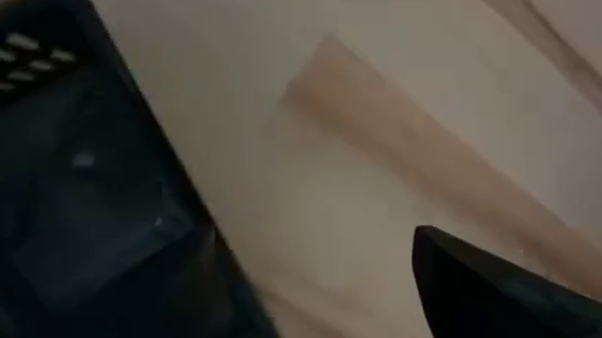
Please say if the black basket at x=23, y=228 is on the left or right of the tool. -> left
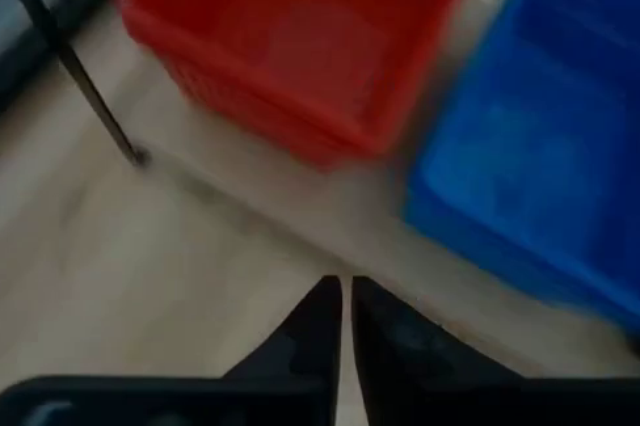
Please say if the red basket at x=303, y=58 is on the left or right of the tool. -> left
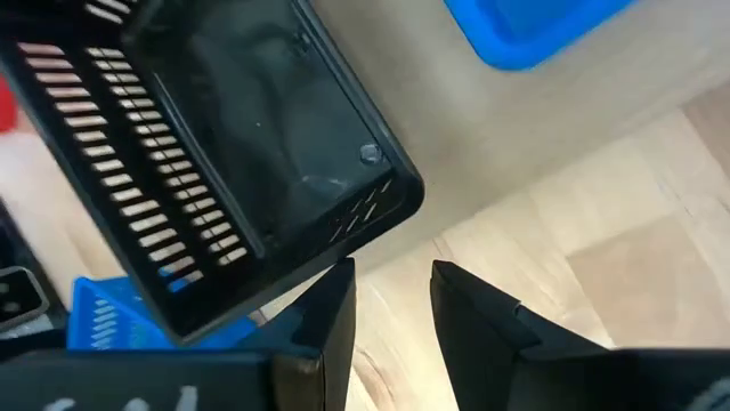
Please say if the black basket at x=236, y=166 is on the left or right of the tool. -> left
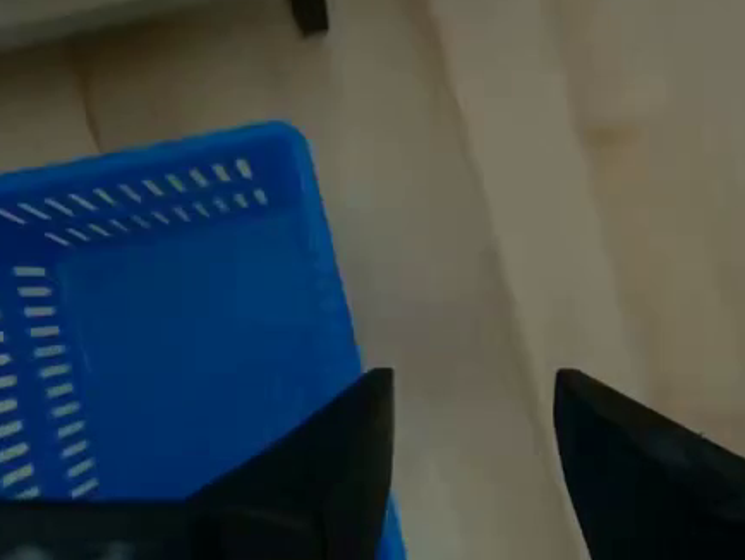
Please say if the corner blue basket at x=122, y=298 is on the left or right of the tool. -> left
